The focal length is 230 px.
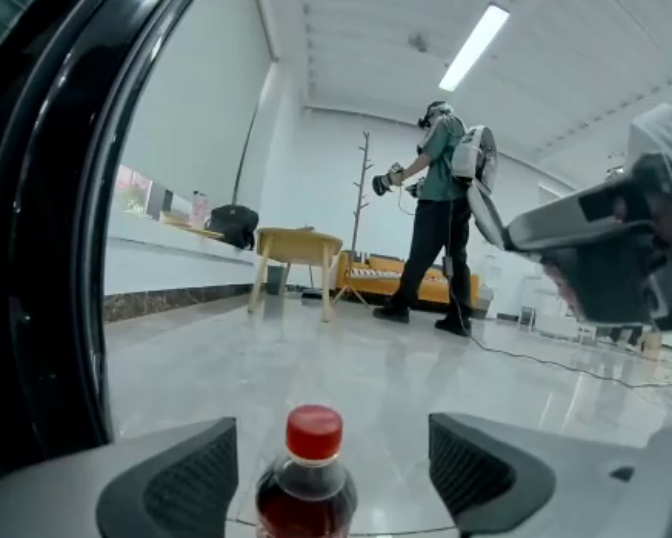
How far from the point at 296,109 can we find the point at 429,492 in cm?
347.3

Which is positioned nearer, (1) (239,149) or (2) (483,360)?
(2) (483,360)

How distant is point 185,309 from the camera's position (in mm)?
1022

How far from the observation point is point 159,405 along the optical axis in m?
0.284

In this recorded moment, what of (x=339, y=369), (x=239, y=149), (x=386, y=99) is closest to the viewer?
(x=339, y=369)

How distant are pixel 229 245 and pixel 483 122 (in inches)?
150.03

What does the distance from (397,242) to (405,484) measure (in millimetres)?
3096

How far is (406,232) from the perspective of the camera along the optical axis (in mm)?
3141

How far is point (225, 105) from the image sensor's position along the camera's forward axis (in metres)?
1.516

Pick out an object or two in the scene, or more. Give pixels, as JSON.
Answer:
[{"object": "bottle", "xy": [305, 517]}]

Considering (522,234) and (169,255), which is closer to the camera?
(522,234)

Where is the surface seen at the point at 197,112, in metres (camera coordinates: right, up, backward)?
(-0.843, 1.003, -1.227)

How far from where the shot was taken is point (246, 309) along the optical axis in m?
1.260

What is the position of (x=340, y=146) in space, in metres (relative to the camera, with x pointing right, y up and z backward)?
(0.062, 1.708, -3.131)

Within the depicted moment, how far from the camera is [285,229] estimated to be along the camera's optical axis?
1.162 m

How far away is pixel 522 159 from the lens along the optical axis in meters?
3.199

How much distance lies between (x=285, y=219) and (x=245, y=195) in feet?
3.209

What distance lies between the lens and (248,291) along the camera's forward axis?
205.1 centimetres
